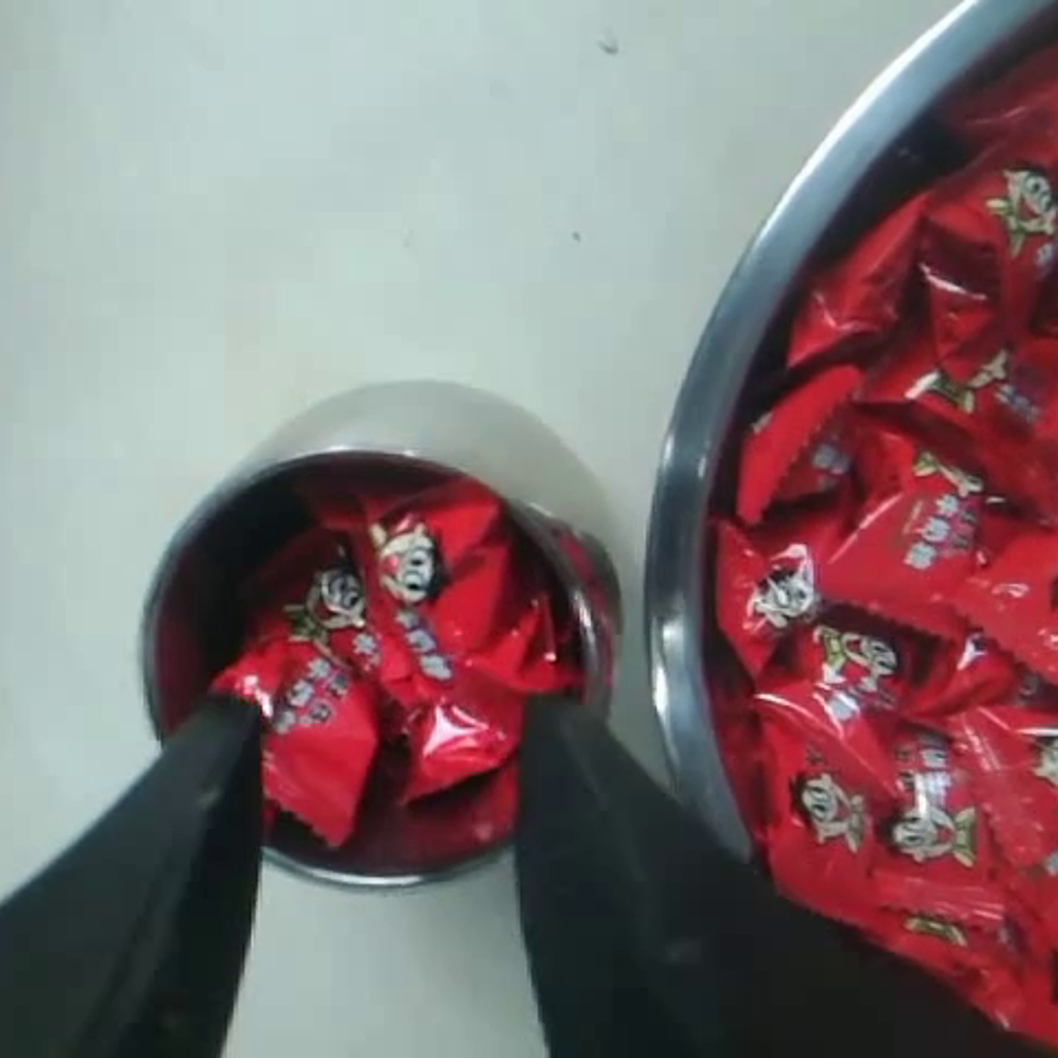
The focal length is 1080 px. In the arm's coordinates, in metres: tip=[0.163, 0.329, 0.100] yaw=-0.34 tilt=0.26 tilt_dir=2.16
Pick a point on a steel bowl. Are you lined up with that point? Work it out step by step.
Steel bowl: at (873, 155)
Going straight down, the gripper lands at: (442, 656)
Error right in the image ≈ 0.058 m
Error up in the image ≈ 0.073 m
Image right, in the arm's axes = (cos(yaw), sin(yaw)) = (cos(-0.34), sin(-0.34)) = (0.943, -0.333)
Image up, in the arm's axes = (-sin(yaw), cos(yaw)) = (0.333, 0.943)
Move = error right × image right + error up × image up = 0.058 × (0.943, -0.333) + 0.073 × (0.333, 0.943) = (0.079, 0.050) m
Goal = tip + move = (0.163, 0.329) + (0.079, 0.050) = (0.242, 0.379) m
Length of the move = √(0.079² + 0.050²) = 0.093 m
Lined up (within 0.02 m)? 0.093 ≥ 0.02, so no
